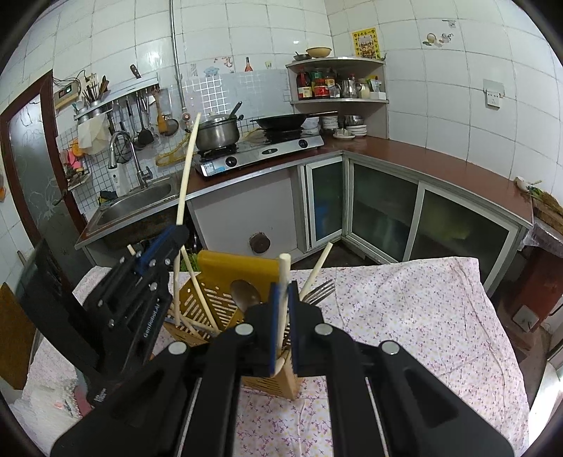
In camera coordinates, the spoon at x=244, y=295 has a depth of 0.219 m.
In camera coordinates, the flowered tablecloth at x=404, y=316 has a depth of 0.290 m.
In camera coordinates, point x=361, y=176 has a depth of 1.193 m.
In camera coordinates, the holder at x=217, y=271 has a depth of 0.229 m.
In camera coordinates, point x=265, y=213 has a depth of 1.204 m.
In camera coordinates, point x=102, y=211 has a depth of 0.917 m.
